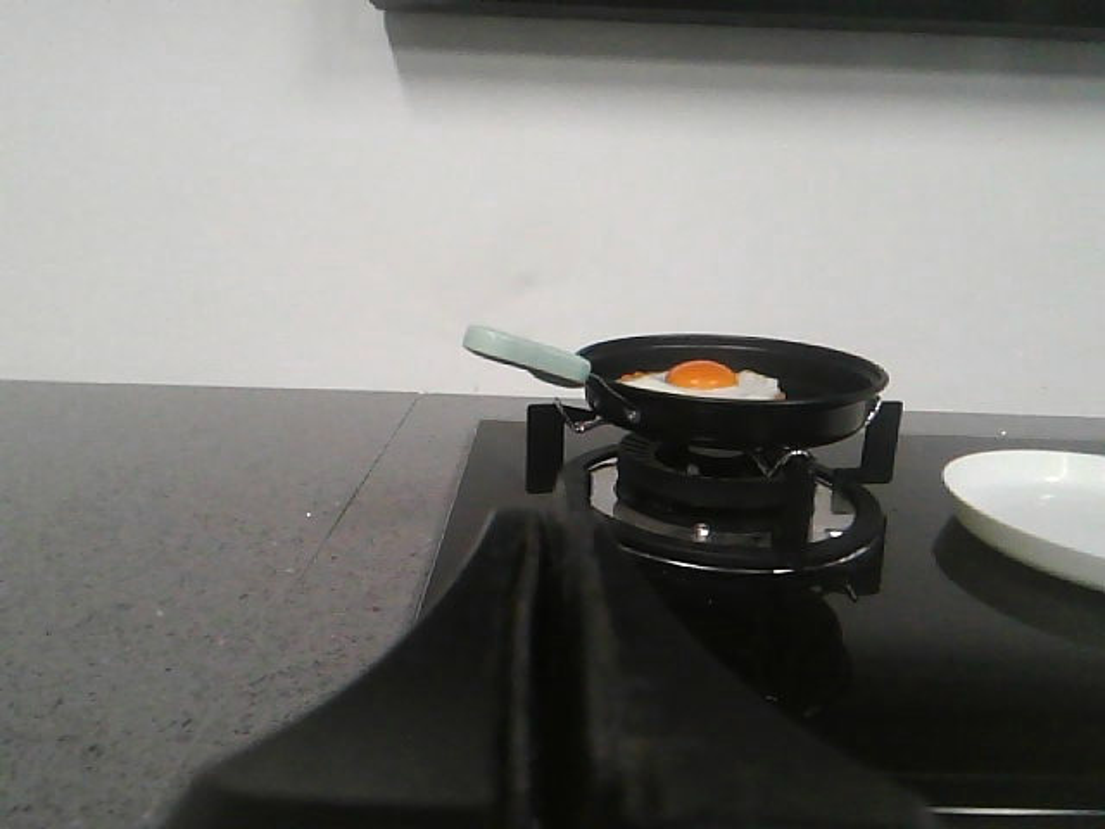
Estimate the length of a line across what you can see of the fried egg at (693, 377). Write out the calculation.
True span ~ 8.4 cm
Opposite edges: (638, 372), (777, 386)
Apparent span = sqrt((777 - 638)**2 + (386 - 372)**2) = 140 px
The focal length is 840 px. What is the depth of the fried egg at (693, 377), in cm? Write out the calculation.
Distance = focal length * true span / apparent span = 840 * 8.4 / 140 = 50.4 cm
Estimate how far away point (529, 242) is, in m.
0.730
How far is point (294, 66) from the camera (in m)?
0.692
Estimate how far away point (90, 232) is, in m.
0.724
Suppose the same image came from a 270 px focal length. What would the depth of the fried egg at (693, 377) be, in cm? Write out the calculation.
Distance = focal length * true span / apparent span = 270 * 8.4 / 140 = 16.2 cm
